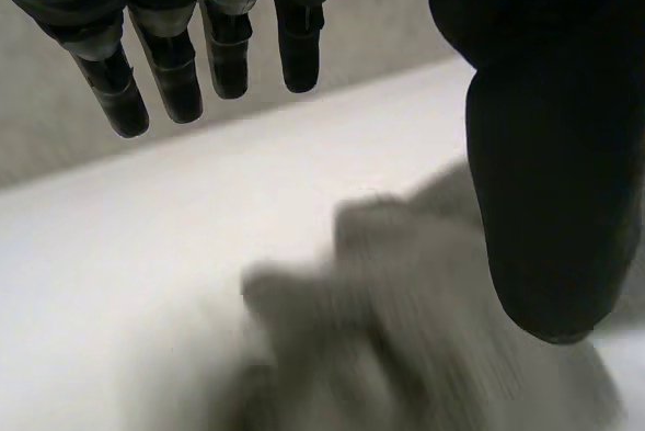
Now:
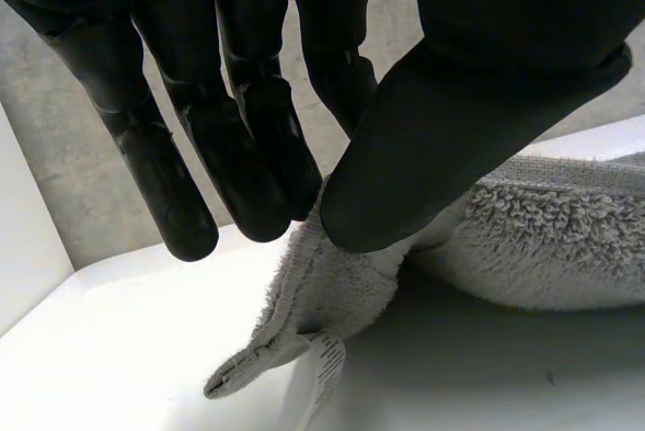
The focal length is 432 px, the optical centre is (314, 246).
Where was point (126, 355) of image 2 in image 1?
out of view
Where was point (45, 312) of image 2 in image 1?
out of view
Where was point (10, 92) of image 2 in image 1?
out of view
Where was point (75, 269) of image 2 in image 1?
out of view
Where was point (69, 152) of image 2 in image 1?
out of view
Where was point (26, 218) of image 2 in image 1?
out of view
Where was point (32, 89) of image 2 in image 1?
out of view
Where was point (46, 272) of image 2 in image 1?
out of view
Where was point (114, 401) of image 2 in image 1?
out of view
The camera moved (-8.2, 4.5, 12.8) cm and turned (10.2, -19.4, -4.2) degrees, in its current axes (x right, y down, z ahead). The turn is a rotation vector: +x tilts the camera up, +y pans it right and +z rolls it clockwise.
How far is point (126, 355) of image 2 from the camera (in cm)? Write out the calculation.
Same point in image 1: out of view, so can't triangulate
Estimated depth ≈ 34.9 cm
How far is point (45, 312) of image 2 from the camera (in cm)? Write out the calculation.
Same point in image 1: out of view, so can't triangulate
Estimated depth ≈ 46.9 cm
